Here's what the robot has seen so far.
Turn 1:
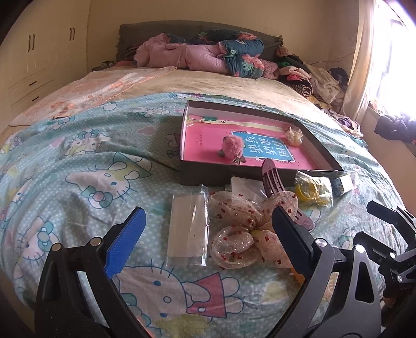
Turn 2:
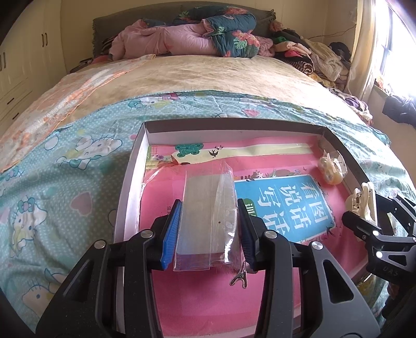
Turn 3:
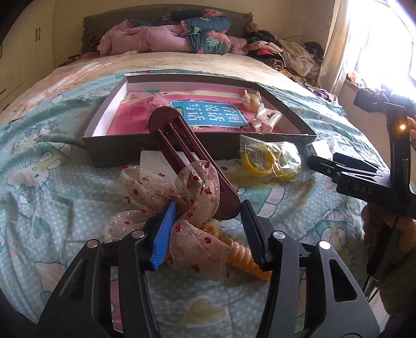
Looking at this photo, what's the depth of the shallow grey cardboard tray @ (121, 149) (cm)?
13.7 cm
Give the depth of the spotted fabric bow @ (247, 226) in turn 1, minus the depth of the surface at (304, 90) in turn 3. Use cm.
-48.5 cm
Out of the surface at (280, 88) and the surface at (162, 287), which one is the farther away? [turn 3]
the surface at (280, 88)
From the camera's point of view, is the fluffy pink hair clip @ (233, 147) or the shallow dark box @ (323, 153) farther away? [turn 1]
the shallow dark box
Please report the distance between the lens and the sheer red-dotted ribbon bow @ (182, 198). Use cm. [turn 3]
11.3 cm
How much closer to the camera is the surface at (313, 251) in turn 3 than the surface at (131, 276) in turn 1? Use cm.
5.1 cm
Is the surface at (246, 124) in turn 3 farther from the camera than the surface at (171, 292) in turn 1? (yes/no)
yes
